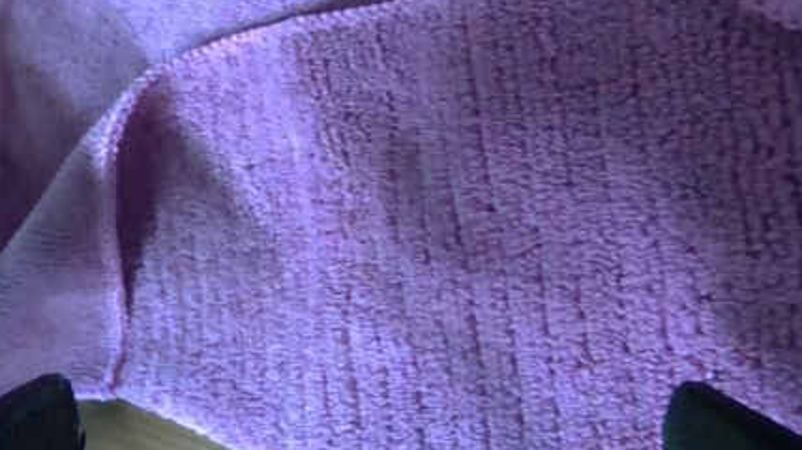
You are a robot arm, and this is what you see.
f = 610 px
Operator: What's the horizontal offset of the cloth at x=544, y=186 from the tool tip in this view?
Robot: Roughly 3.5 centimeters right for the cloth at x=544, y=186.
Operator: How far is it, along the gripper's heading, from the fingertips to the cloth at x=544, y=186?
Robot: Around 4.0 centimeters to go.
